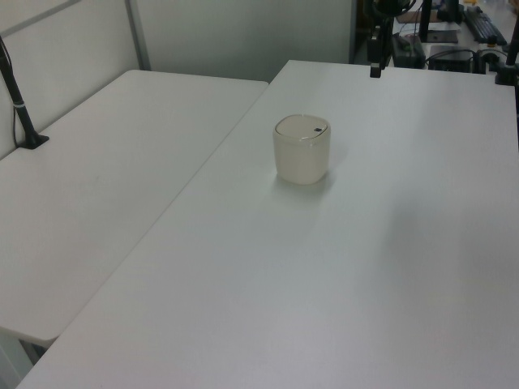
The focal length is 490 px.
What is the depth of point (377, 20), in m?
0.938
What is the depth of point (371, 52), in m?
0.958
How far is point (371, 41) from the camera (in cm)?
93.8
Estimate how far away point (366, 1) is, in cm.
93.6
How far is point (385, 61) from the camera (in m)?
1.041
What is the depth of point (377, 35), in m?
0.936
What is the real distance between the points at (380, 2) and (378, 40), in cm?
6.9
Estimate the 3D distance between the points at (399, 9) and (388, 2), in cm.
3.1
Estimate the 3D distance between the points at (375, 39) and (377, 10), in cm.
5.2
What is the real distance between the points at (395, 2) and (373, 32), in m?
0.066
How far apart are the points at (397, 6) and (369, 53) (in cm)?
9.8
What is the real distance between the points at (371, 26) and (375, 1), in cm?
5.9
